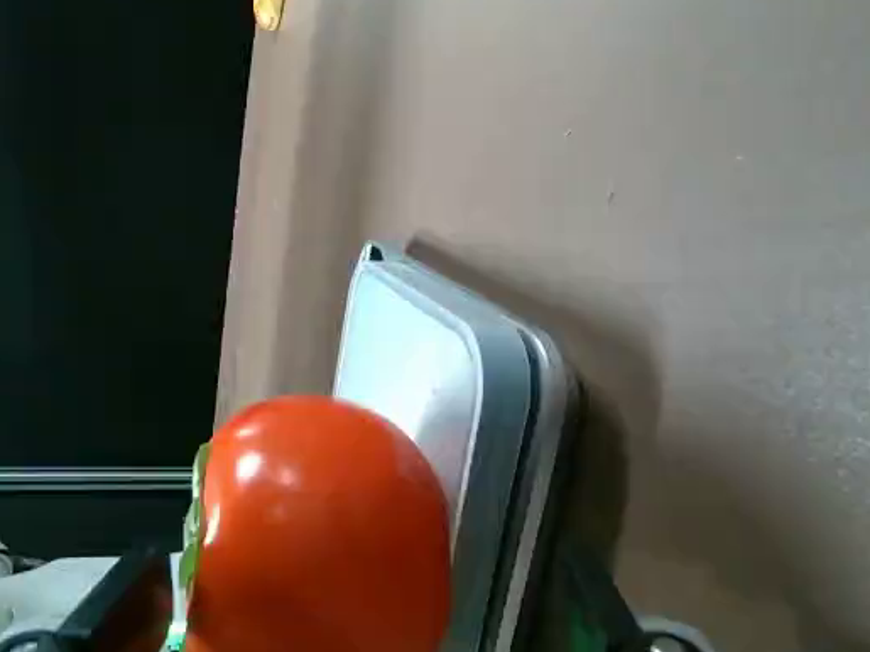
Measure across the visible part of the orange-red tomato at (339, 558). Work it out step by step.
Physical size ≈ 5.6 cm
Endpoints: (200, 558), (448, 558)
Apparent size = 448 - 200 = 248 px
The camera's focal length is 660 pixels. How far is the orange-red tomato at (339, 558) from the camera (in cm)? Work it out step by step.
Depth = focal length * physical size / apparent size = 660 * 5.6 / 248 = 14.9 cm
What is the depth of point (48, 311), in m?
1.257
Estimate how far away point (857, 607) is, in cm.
11.0
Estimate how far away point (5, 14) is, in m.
1.111
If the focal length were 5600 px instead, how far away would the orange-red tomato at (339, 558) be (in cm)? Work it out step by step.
Depth = focal length * physical size / apparent size = 5600 * 5.6 / 248 = 126.5 cm
